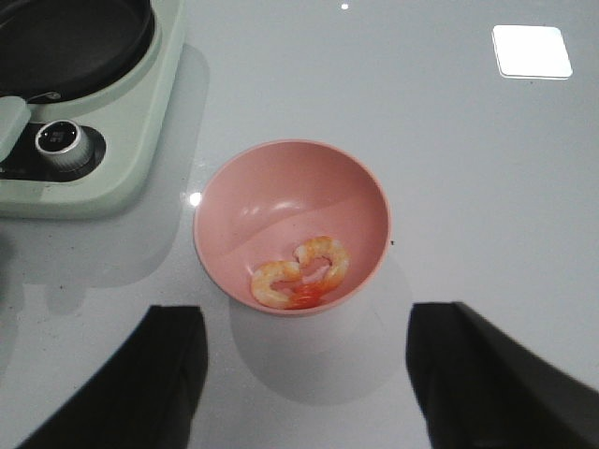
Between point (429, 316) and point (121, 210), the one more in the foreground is point (429, 316).
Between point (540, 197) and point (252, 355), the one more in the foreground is point (252, 355).
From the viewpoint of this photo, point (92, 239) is 37.3 cm away.
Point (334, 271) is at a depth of 33.9 cm.
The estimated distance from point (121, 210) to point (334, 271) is 18.6 cm.
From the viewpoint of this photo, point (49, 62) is 38.7 cm away.
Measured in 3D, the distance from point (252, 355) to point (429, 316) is 24.8 cm.
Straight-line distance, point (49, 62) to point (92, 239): 15.4 cm.
